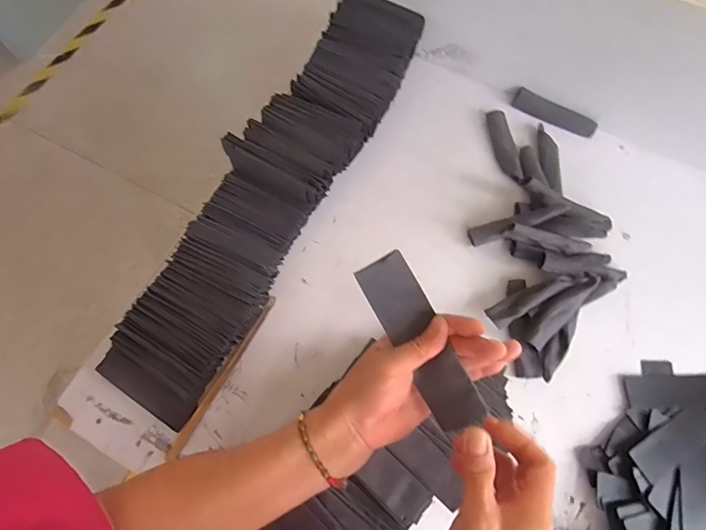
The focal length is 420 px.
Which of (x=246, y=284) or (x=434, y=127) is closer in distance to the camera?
(x=246, y=284)

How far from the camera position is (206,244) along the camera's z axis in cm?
67.2

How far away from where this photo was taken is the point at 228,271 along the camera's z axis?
65.3cm

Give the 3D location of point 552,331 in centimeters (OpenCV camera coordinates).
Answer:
(29.6, 9.8, 62.4)

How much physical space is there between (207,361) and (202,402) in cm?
6.7

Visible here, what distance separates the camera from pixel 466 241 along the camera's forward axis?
70.4 centimetres

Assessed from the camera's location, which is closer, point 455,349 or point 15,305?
point 455,349

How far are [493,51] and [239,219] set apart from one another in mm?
644

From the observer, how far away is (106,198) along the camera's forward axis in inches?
57.56

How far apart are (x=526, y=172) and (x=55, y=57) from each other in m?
2.28

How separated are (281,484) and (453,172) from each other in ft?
1.95

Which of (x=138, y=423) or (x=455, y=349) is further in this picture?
(x=138, y=423)

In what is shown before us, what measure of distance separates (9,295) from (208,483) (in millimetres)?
1599

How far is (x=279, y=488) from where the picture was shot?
1.102ft

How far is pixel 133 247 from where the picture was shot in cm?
147.3

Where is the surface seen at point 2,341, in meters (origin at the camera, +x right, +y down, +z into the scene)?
(-1.240, 0.270, 1.485)

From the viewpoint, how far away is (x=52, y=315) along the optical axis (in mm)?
1462

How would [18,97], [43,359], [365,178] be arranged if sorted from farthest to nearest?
[18,97] > [43,359] > [365,178]

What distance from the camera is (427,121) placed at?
0.79 metres

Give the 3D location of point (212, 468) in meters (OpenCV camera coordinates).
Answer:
(-0.116, 0.168, 0.346)

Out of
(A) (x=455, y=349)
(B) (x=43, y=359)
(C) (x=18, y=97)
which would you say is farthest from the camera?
(C) (x=18, y=97)

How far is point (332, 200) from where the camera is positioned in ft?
2.43

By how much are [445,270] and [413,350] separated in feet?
1.21
